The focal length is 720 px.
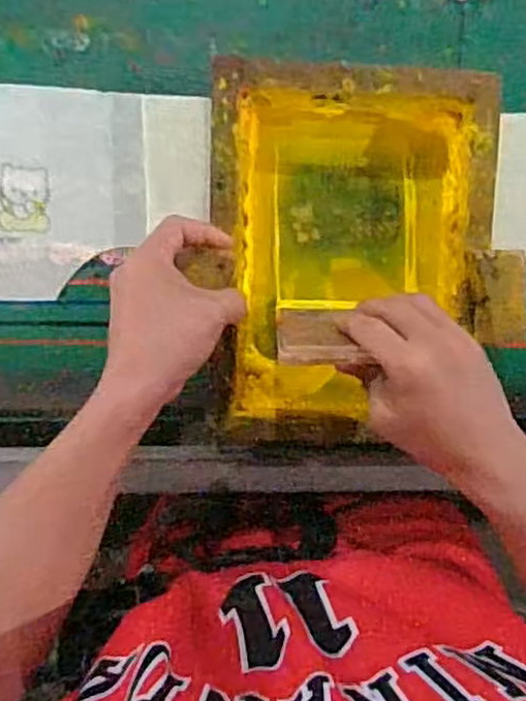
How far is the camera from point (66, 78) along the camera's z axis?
0.57 m

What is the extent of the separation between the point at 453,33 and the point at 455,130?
0.269 feet

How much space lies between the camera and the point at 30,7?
22.17 inches

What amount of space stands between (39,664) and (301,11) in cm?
49.1

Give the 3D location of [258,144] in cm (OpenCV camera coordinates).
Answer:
(-0.1, -15.5, 56.0)

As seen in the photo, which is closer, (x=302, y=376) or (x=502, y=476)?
(x=502, y=476)

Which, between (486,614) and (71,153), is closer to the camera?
(486,614)

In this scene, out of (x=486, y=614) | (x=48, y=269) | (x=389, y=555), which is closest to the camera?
(x=486, y=614)

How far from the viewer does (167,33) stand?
0.57 meters

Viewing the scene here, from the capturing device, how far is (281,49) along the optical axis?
0.57 metres

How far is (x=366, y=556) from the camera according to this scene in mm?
515

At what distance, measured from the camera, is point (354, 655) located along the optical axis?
380mm

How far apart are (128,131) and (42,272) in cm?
12.4

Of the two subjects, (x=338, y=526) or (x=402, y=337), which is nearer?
(x=402, y=337)

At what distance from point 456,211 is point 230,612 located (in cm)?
33.1

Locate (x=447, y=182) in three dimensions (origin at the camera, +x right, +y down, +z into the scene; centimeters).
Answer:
(14.3, -12.9, 55.2)

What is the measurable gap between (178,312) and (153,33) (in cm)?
23.8

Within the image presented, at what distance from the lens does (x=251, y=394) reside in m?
0.56

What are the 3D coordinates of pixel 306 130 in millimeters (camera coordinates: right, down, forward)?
(35, -167, 563)

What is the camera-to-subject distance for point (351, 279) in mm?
566

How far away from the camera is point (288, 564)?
0.51m

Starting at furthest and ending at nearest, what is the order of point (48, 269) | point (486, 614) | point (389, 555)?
point (48, 269) > point (389, 555) > point (486, 614)

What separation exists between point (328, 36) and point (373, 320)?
246 millimetres
